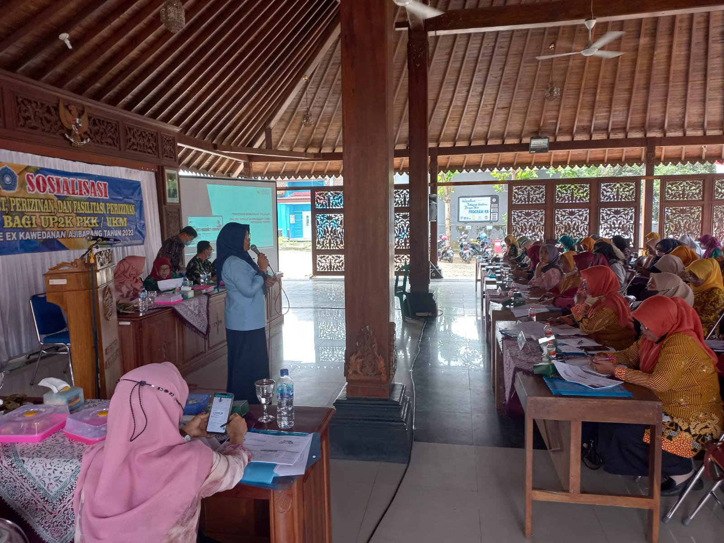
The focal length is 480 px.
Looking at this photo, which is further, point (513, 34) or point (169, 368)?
point (513, 34)

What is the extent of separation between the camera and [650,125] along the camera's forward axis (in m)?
10.4

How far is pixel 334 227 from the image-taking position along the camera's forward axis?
39.0ft

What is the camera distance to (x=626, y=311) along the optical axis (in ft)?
10.8

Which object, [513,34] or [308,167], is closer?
[513,34]

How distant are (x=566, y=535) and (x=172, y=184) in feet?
24.1

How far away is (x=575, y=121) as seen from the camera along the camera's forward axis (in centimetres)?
1045

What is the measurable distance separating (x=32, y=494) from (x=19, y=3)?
4.50 m

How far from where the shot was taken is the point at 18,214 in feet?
16.5

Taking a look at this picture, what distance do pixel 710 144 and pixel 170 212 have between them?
10.8 m

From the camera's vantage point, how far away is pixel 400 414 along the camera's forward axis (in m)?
3.05

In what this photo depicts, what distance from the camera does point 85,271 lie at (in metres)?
2.62

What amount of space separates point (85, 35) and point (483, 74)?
7227 millimetres

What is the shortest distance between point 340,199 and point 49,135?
7.14 m

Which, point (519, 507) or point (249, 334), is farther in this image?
point (249, 334)

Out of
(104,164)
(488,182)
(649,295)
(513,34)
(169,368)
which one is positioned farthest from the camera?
(488,182)

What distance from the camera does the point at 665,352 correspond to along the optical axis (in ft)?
7.40

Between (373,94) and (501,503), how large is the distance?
247 centimetres

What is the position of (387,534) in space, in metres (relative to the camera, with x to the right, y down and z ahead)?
(0.12, 1.25, 2.29)

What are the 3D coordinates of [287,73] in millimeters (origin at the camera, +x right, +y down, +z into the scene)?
(-1362, -3632, 8836)

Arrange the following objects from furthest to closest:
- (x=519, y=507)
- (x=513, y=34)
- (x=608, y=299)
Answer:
(x=513, y=34)
(x=608, y=299)
(x=519, y=507)

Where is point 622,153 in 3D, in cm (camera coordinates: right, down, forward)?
(604, -274, 1118)

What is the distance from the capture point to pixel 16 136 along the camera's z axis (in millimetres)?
4973
